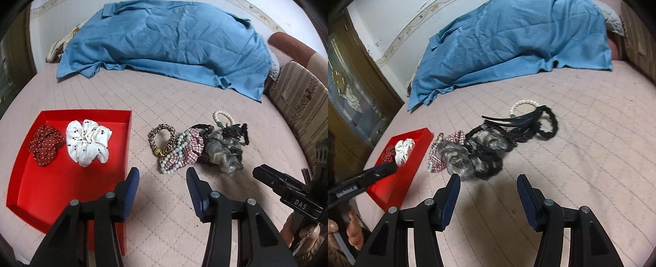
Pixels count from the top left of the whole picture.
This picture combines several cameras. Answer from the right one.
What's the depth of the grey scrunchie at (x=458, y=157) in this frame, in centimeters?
Around 16.7 cm.
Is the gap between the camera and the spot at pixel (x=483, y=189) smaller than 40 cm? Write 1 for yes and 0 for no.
1
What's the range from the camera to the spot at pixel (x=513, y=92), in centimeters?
About 32.9 cm from the camera.
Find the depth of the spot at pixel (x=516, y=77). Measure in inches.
Roughly 15.4 in from the viewpoint.
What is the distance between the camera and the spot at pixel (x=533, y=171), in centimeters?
16.9 cm or so.
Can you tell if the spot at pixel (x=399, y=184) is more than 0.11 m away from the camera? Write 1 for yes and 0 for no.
1
